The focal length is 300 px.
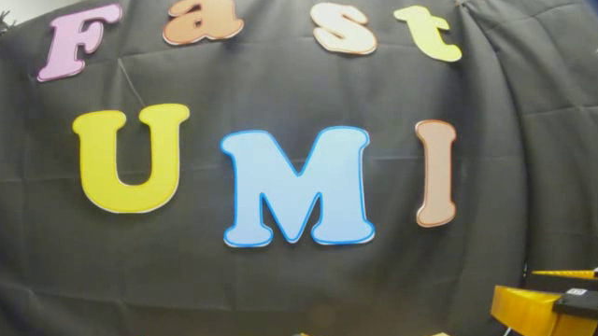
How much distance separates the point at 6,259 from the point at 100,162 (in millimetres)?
537

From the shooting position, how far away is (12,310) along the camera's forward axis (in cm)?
51.9

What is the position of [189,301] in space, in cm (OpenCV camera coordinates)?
(-28.4, 41.0, 68.6)

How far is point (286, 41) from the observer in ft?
3.014

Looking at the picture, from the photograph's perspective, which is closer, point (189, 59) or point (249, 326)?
point (249, 326)

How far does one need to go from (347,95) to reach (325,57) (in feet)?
0.545

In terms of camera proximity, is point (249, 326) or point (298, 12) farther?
point (298, 12)

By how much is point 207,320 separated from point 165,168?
50.7 cm

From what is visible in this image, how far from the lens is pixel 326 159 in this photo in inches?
33.20

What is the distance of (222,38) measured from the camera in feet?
2.942

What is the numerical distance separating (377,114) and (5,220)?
129.9 cm

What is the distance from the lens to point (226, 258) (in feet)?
2.412

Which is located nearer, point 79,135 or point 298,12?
point 79,135

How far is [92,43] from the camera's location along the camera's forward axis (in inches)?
31.96

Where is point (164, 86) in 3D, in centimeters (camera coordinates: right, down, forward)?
(-40.0, -30.4, 83.0)

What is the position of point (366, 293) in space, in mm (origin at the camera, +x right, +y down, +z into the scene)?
(215, 397, 776)

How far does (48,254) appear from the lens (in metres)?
0.620

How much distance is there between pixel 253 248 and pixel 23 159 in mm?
840

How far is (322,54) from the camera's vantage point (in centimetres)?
92.6

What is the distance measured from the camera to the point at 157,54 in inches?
33.27

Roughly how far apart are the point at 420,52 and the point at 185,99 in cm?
87.0
